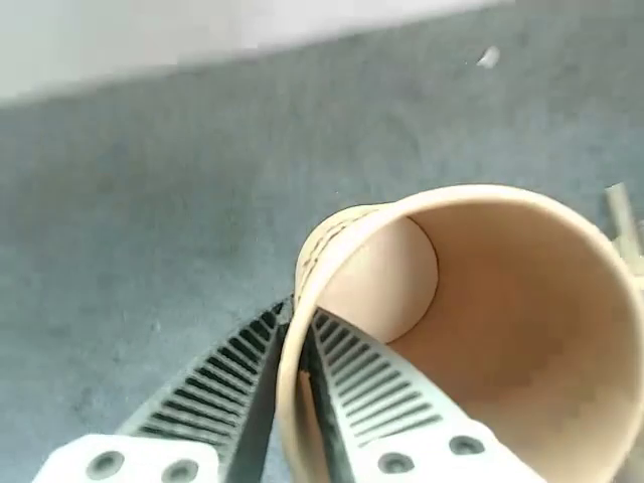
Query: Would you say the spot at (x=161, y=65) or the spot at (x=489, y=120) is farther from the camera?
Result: spot at (x=161, y=65)
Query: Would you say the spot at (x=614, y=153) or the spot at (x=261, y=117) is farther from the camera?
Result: spot at (x=261, y=117)
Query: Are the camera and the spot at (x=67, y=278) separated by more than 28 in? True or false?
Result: false
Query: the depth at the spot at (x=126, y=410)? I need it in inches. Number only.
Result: 12.5
